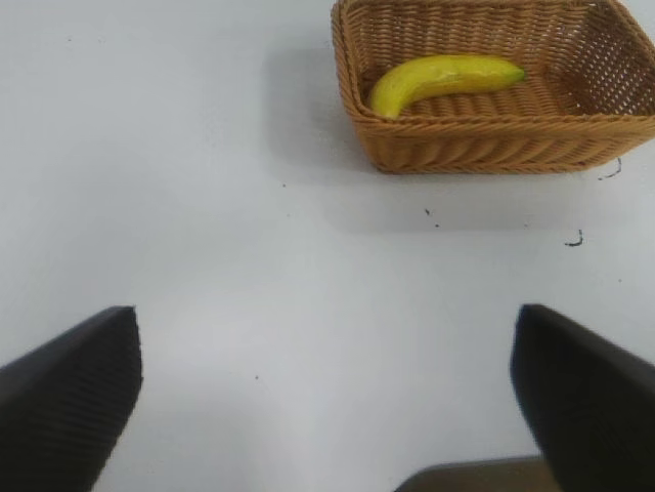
(1) how far apart pixel (498, 82) and the banana @ (443, 79)
(in inches)
Solution: About 2.1 inches, straight-line.
(2) how far apart pixel (427, 273) and pixel (348, 353)
(in inches)
Solution: About 3.2 inches, straight-line.
(3) how far apart pixel (314, 256) and pixel (155, 429)
(in inches)
Solution: About 5.6 inches, straight-line.
(4) how far apart pixel (47, 231) and pixel (462, 55)
(in inches)
Solution: About 13.7 inches, straight-line.
(5) What's the z-distance of pixel (462, 55) from the camera, in inches?
Solution: 17.7 inches, roughly.
(6) The banana @ (443, 79) vs pixel (314, 256): is the first one nearer the camera? Return a boolean.
Solution: false
